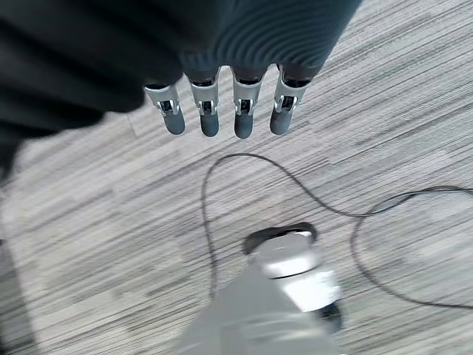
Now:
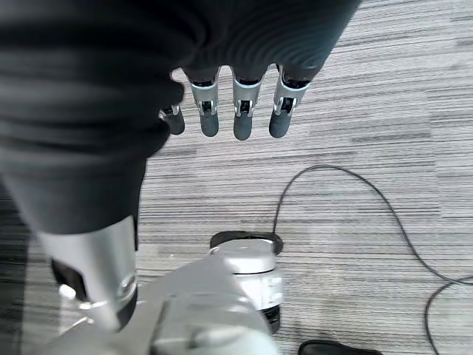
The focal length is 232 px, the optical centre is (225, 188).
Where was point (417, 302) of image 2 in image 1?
[344, 246]
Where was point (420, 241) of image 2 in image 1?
[322, 192]
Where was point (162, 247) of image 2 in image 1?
[116, 289]
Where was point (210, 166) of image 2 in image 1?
[130, 199]
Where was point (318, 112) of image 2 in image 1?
hidden
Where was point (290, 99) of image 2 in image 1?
on the gripper
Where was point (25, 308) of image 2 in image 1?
out of view
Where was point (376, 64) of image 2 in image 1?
hidden
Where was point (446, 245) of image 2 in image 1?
[345, 187]
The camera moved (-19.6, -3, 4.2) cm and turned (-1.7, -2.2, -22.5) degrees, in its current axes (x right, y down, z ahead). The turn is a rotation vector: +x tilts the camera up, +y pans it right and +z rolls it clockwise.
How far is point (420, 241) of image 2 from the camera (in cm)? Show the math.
Match in image 1: (322, 192)
Lens distortion: small
With the camera's turn undone = (322, 192) rotated by (1.7, 2.2, 22.5) degrees = (324, 224)
Disparity in x = 324 − 420 = -96 px
Pixels from centre = 324 − 225 = 99 px
Depth = (focal length × move right − pixels from centre × move ahead) / disparity = (232 × (-19.6) − 99 × 4.2) / (-96) = (-4547.2 − 415.8) / (-96) = -4963 / (-96) = 51.7 cm
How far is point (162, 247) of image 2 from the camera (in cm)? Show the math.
Match in image 1: (116, 289)
Lens distortion: small
With the camera's turn undone = (116, 289) rotated by (1.7, 2.2, 22.5) degrees = (100, 233)
Disparity in x = 100 − 162 = -62 px
Pixels from centre = 100 − 225 = -125 px
Depth = (focal length × move right − pixels from centre × move ahead) / disparity = (232 × (-19.6) − (-125) × 4.2) / (-62) = (-4547.2 − (-525)) / (-62) = -4022.2 / (-62) = 64.9 cm
